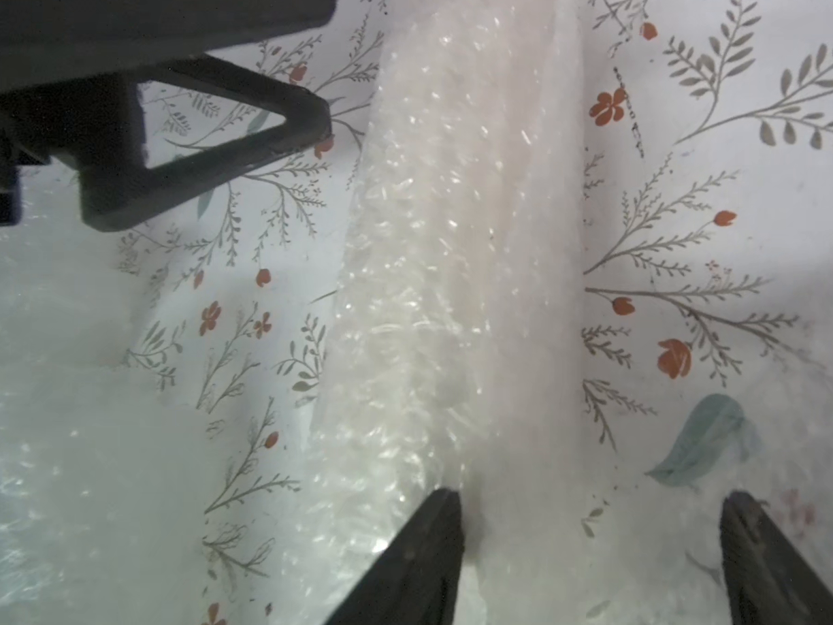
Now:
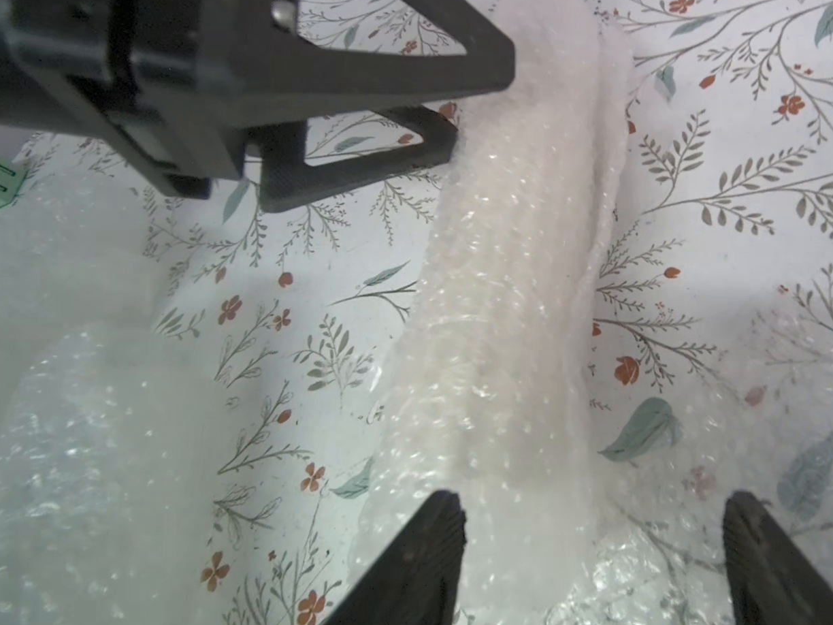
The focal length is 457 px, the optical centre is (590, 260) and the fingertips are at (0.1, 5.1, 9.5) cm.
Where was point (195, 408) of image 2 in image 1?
[155, 448]
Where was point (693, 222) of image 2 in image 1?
[749, 145]
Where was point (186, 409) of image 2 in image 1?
[141, 452]
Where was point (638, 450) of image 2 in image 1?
[697, 469]
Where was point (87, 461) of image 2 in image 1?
[5, 541]
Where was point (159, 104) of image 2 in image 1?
out of view
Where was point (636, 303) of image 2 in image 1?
[679, 266]
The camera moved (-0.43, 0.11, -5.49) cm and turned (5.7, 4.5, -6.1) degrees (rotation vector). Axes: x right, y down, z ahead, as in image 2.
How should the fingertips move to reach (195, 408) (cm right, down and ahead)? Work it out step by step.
In image 1: (155, 448)
Lens distortion: small
Corrected for the turn = (155, 448) rotated by (-5.7, -4.5, 6.1) degrees = (35, 466)
Parallax in x = 35 - 195 = -160 px
Pixels from centre = 35 - 590 = -555 px
Depth = (focal length * move right - pixels from centre * move ahead) / parallax = (457 * (-0.43) - (-555) * (-5.49)) / (-160) = (-196.51 - 3046.95) / (-160) = -3243.46 / (-160) = 20.3 cm
Right of the camera ≈ -17.6 cm
Down from the camera ≈ 6.2 cm
From the fingertips = (right, down, depth) - fingertips = (-17.6, 6.2, 20.3) - (0.1, 5.1, 9.5) = (-17.7, 1.1, 10.8) cm
Between the fingers? no
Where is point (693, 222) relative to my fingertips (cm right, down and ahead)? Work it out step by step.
In image 1: (749, 145)
Lens distortion: small
Corrected for the turn = (749, 145) rotated by (-5.7, -4.5, 6.1) degrees = (716, 209)
Parallax in x = 716 - 693 = 23 px
Pixels from centre = 716 - 590 = 126 px
Depth = (focal length * move right - pixels from centre * move ahead) / parallax = (457 * (-0.43) - 126 * (-5.49)) / 23 = (-196.51 - (-691.74)) / 23 = 495.23 / 23 = 21.5 cm
Right of the camera = (x - centre x) * depth / focal length = (693 - 590) * 21.5 / 457 = 4.8 cm
Down from the camera = (y - centre y) * depth / focal length = (222 - 260) * 21.5 / 457 = -1.8 cm
From the fingertips = (right, down, depth) - fingertips = (4.8, -1.8, 21.5) - (0.1, 5.1, 9.5) = (4.7, -6.9, 12.0) cm
Between the fingers? no
